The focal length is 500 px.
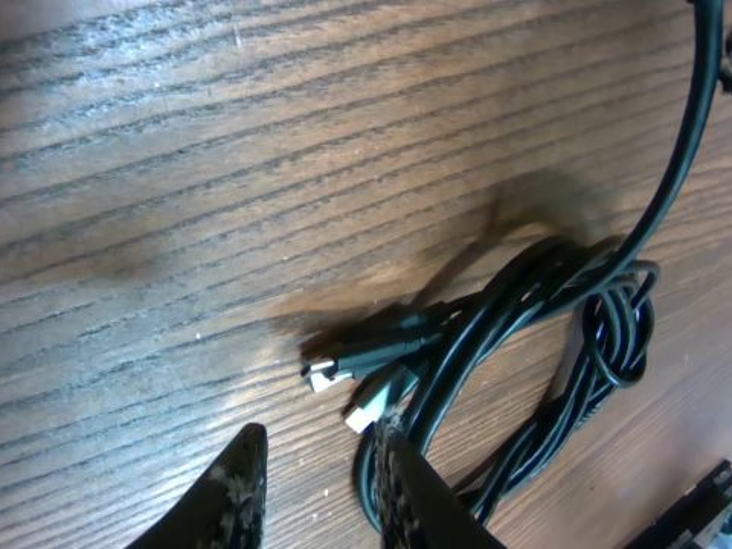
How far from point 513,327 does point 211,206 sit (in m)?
0.104

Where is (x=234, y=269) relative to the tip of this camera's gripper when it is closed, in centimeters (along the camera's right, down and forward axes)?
(-2.4, -3.5, 2.4)

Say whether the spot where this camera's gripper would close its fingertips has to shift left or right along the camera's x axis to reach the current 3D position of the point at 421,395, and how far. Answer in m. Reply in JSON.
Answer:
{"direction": "right", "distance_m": 0.026}

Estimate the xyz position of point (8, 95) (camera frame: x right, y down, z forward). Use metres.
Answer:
(-0.061, -0.031, 0.080)

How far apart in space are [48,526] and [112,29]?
0.379 ft

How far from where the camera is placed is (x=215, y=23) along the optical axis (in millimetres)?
95

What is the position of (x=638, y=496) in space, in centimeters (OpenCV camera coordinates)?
(22.1, 18.2, 41.8)

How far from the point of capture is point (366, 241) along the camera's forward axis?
14.0cm

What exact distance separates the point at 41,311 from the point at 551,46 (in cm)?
15.4

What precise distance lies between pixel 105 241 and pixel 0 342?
29 mm

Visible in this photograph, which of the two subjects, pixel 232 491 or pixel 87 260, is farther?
pixel 87 260

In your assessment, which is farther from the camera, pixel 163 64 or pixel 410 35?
pixel 410 35

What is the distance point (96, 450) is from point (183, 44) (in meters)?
0.095

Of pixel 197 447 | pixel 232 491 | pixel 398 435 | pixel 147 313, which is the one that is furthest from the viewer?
pixel 197 447

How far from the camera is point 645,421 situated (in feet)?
1.152

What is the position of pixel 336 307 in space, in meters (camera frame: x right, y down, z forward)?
(-0.009, 0.009, 0.143)

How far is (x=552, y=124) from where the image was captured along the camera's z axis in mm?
167

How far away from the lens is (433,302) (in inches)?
6.60

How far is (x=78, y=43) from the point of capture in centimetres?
8.3

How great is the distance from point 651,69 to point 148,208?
0.184 meters

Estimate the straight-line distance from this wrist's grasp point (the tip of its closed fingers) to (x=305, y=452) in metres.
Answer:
0.071

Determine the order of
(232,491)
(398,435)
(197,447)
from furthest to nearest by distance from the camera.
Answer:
(197,447)
(398,435)
(232,491)

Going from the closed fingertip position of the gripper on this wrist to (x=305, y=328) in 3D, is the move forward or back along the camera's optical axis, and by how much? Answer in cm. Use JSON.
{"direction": "forward", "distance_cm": 4.4}

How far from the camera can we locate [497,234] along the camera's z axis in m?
0.173

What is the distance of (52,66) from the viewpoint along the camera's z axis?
0.270ft

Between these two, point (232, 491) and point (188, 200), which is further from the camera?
point (188, 200)

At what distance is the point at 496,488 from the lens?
0.234 m
